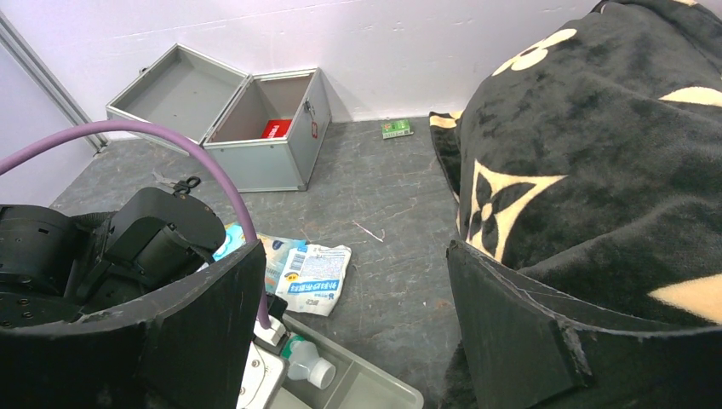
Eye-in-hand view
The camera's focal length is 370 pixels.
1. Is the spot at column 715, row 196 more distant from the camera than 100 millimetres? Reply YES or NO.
YES
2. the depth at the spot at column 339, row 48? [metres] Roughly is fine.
0.73 metres
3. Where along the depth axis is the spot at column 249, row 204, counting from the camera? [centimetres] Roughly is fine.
69 centimetres
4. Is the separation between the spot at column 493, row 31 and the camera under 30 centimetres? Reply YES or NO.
NO
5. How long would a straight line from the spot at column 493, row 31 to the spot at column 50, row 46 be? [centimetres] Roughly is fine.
95 centimetres
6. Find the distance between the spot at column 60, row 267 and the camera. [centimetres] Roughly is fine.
25 centimetres
